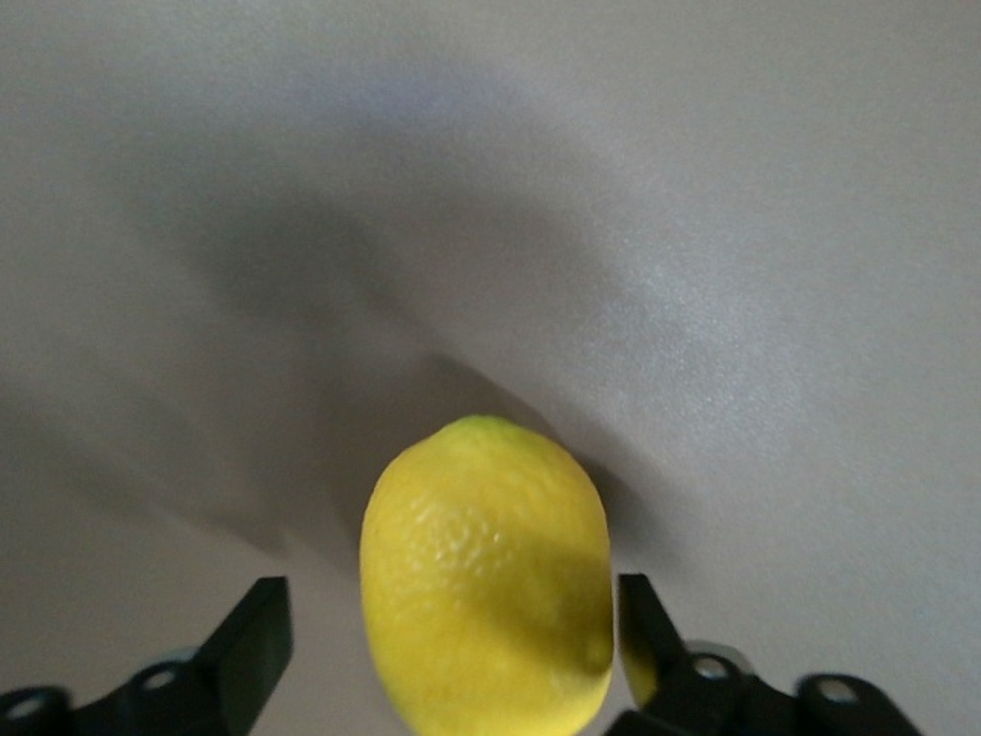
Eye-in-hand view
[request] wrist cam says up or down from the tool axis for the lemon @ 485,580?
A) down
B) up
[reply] B) up
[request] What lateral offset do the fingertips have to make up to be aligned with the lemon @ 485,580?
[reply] 0.9 cm right
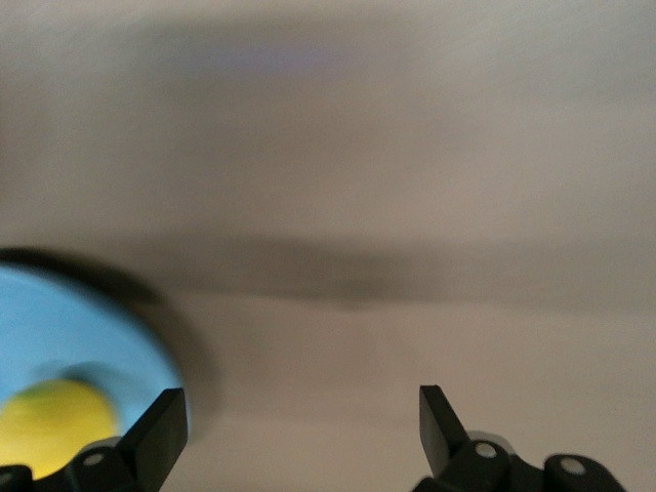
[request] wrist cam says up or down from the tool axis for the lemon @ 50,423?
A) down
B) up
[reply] A) down
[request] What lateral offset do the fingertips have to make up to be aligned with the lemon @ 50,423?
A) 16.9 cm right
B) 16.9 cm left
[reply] B) 16.9 cm left
